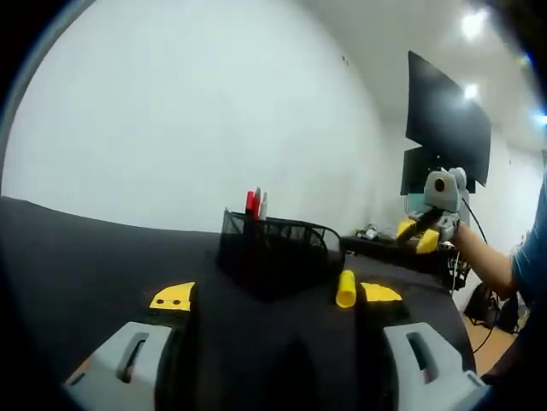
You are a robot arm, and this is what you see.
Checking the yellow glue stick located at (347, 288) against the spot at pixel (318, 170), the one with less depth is the yellow glue stick located at (347, 288).
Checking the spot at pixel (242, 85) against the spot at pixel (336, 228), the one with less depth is the spot at pixel (242, 85).
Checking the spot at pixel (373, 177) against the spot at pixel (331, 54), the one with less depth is the spot at pixel (331, 54).
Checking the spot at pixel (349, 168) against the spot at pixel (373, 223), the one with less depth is the spot at pixel (349, 168).
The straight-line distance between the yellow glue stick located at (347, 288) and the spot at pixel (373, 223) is 72.8 inches.
